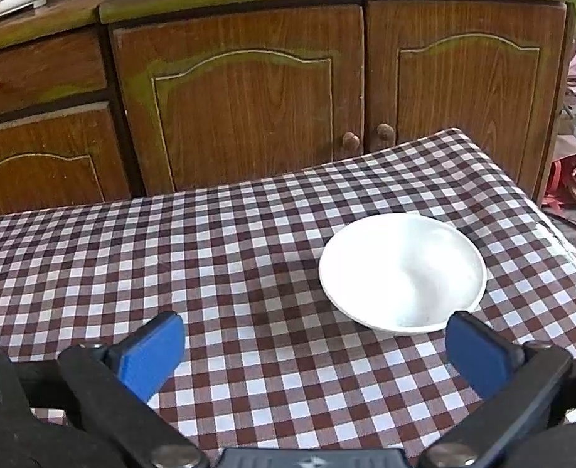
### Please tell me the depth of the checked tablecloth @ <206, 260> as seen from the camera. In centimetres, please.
It's about 50.3 centimetres away.

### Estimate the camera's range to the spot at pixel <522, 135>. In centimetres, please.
Depth: 76.9 centimetres.

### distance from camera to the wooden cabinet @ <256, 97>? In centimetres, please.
Roughly 67.9 centimetres.

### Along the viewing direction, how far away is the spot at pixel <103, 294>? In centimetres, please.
I'd estimate 47.0 centimetres.

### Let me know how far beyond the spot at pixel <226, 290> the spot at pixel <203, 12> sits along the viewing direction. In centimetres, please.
Roughly 12.6 centimetres.

